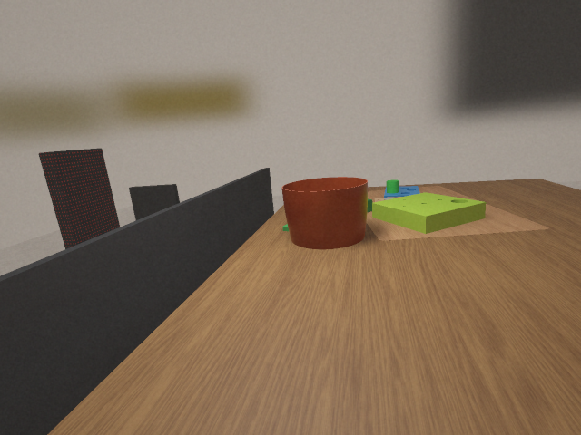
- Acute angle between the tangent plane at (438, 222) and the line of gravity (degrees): 0°
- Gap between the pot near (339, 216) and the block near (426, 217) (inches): 3.7 in
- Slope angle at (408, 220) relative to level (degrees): 90°
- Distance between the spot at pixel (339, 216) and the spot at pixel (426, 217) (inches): 8.6 in
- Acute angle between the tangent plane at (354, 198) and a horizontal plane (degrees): 88°
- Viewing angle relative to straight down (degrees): 75°
